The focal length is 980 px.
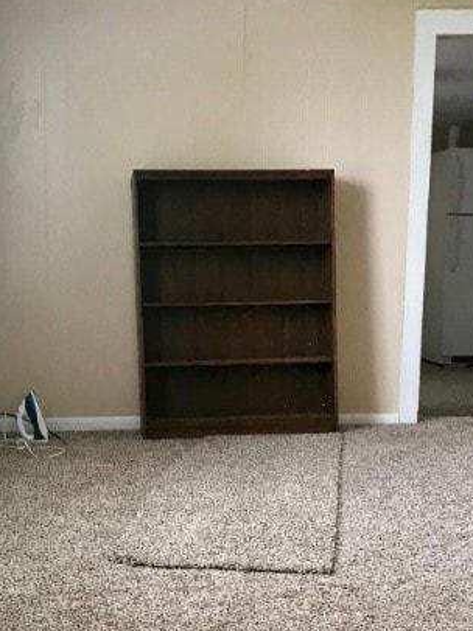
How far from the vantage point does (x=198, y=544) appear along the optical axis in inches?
107

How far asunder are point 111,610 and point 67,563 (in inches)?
15.3

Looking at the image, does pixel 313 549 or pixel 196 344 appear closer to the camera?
pixel 313 549

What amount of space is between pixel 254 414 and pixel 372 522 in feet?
5.99

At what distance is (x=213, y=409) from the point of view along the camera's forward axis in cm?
481

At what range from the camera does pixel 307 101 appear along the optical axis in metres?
4.92

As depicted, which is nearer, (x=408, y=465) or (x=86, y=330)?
(x=408, y=465)

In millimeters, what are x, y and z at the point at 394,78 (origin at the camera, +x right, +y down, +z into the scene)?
(768, -1142, 4946)

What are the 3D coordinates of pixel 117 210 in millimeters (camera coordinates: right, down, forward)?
(-571, -496, 4805)

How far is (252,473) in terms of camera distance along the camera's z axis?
3.70 metres

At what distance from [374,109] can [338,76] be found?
234 millimetres

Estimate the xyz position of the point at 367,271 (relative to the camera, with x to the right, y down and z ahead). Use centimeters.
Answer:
(66, -22, 499)

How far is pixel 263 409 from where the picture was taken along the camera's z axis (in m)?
4.83

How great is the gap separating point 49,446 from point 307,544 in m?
1.93

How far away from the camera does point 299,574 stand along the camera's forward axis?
2481mm

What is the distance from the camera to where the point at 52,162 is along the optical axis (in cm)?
479

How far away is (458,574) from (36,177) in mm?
3052

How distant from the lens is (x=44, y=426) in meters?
4.35

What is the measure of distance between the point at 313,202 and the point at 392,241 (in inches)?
17.6

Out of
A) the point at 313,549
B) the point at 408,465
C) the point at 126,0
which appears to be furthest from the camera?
the point at 126,0

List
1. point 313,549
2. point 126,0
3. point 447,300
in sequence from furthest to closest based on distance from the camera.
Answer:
point 447,300 > point 126,0 > point 313,549

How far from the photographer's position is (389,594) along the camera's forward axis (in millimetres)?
2326

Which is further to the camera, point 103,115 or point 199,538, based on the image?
point 103,115
